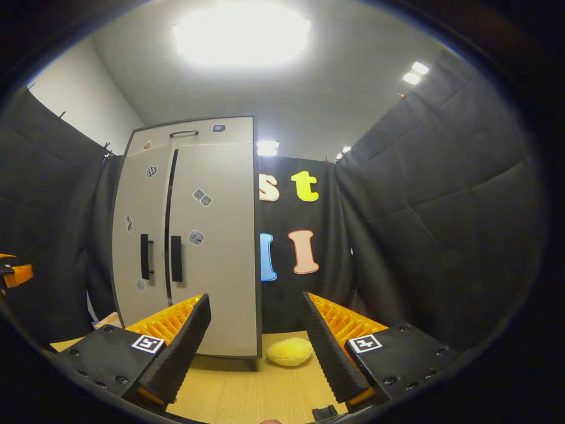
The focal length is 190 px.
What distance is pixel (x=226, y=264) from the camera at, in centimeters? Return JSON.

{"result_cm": 47.9}

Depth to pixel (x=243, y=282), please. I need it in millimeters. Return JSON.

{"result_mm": 475}

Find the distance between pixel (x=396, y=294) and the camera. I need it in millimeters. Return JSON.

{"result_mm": 705}

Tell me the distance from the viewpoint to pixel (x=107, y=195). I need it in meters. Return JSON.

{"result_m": 0.890}

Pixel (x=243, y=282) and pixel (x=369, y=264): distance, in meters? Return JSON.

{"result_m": 0.767}

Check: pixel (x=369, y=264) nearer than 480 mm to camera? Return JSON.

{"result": false}

